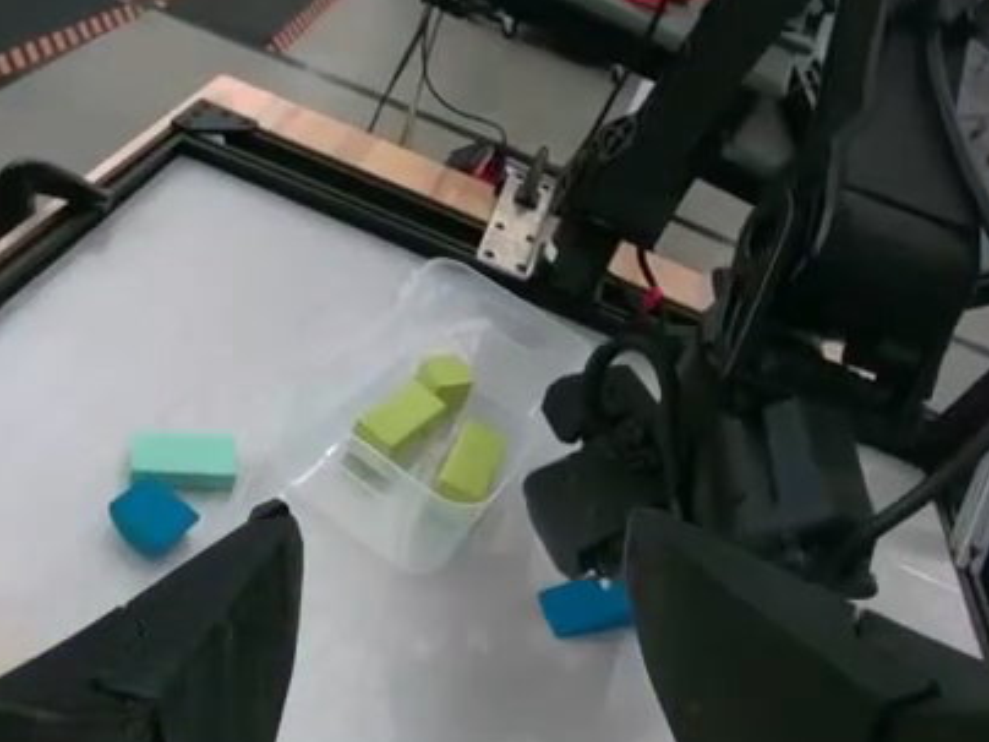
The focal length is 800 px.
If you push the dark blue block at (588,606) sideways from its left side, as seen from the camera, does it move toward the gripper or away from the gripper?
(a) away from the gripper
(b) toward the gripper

a

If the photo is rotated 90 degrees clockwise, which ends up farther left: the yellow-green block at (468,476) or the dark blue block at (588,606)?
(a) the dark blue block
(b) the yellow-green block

a

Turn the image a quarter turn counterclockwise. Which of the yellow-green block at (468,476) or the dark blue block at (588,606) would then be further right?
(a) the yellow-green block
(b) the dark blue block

b

